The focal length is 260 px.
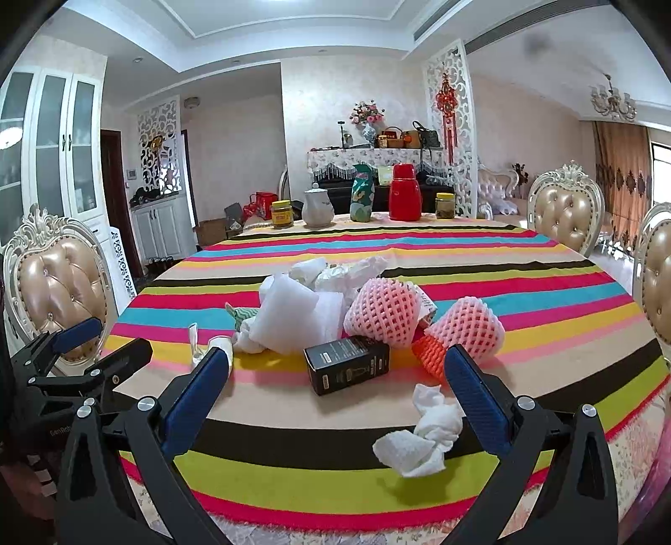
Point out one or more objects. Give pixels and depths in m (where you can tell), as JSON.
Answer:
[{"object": "crumpled white tissue", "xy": [423, 432]}, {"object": "red thermos", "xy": [404, 197], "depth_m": 0.994}]

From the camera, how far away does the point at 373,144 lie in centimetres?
274.8

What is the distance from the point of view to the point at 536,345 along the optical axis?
273 millimetres

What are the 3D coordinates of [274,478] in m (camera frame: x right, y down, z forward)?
(-0.053, 0.166, 0.161)

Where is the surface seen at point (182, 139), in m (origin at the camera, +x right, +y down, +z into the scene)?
(-2.401, -2.128, 3.042)

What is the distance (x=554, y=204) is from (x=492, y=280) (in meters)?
1.087

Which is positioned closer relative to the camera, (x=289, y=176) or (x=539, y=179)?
(x=539, y=179)

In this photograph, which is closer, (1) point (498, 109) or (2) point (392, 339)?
(2) point (392, 339)

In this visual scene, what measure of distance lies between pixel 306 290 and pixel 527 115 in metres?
4.466

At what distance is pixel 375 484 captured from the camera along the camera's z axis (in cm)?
15.4

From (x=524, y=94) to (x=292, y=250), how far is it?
4356mm

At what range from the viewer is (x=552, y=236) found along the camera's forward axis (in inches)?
40.79

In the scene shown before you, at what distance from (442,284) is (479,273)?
113 mm

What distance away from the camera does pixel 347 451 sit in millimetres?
187

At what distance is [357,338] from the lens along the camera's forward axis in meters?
0.280

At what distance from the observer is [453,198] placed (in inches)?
39.14

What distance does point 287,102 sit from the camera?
2.512 m

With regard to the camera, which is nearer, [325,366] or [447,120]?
[325,366]
